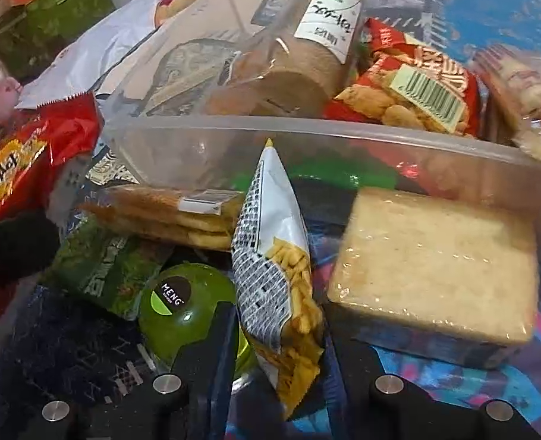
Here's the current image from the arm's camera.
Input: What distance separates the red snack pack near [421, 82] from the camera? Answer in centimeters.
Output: 14.1 centimeters
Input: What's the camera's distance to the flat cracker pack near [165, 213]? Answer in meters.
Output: 0.165 meters
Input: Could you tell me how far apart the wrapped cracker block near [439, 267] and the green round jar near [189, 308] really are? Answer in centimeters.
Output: 8.7 centimeters
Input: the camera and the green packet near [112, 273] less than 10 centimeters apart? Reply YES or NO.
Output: NO
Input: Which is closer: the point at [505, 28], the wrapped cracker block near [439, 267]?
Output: the wrapped cracker block near [439, 267]
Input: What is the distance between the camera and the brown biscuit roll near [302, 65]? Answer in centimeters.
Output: 13.5 centimeters
